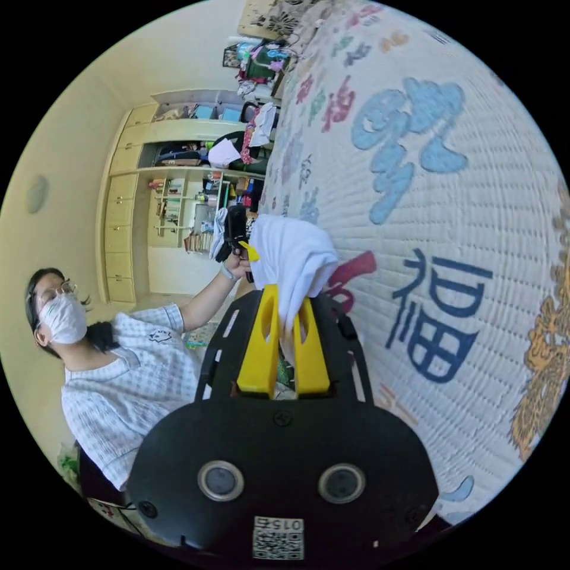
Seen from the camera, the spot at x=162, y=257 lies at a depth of 286.0 centimetres.
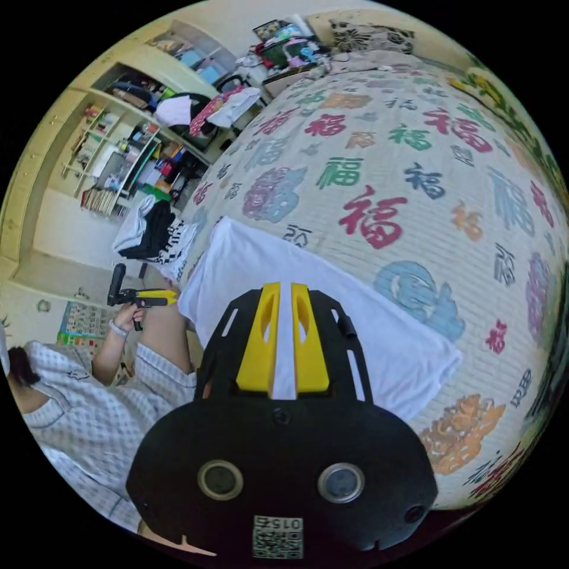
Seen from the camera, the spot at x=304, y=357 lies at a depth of 7.0 centimetres.
